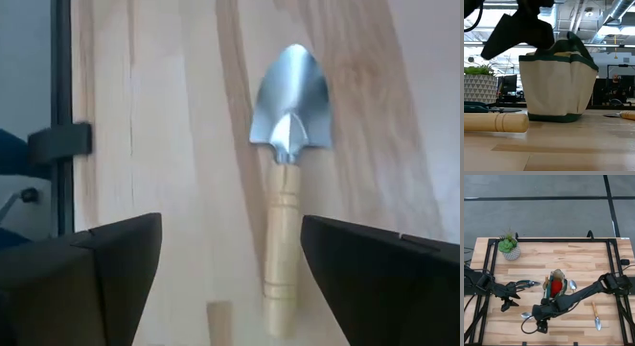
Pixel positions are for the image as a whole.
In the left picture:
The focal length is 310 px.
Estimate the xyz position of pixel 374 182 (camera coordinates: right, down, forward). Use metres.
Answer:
(0.079, 0.005, 0.179)

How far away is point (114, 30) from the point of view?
240mm

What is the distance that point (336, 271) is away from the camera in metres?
0.09

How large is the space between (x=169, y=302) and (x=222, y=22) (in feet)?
0.63

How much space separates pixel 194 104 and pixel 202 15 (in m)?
0.07

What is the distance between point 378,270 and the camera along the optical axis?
0.254 ft

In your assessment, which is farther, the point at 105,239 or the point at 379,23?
the point at 379,23

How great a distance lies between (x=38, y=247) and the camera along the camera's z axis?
0.202ft

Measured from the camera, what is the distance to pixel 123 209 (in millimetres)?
212

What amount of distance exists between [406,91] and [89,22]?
0.24 m

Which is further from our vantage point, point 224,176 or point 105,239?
point 224,176

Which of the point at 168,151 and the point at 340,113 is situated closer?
the point at 340,113

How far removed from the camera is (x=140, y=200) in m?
0.21

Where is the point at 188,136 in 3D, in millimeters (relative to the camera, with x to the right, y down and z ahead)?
(-29, -24, 209)

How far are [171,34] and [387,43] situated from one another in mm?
142

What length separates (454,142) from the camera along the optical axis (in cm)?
17.3

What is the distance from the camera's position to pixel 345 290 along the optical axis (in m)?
0.09
